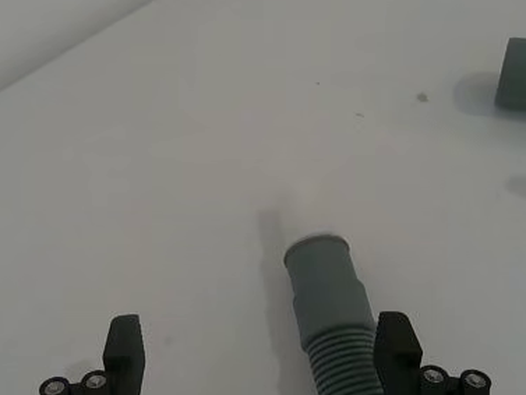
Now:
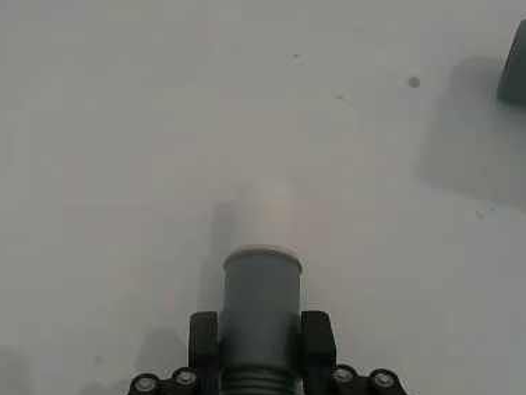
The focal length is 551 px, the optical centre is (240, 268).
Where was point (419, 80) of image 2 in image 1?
[426, 95]
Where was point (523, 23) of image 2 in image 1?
[511, 40]
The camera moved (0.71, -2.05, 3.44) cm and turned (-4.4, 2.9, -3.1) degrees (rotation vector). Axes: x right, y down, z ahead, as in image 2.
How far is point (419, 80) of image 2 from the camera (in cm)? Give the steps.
Same point in image 1: (426, 95)
Lens distortion: small
Without the rotation = (426, 95) rotated by (4.4, -2.9, 3.1) degrees = (410, 60)
Disparity in y = 60 - 80 = -20 px
Pixels from centre = 60 - 268 = -208 px
Depth = (focal length · move down - pixels from centre · move ahead) / disparity = (551 · (-2.05) - (-208) · 3.44) / (-20) = (-1129.55 - (-715.52)) / (-20) = -414.03 / (-20) = 20.7 cm
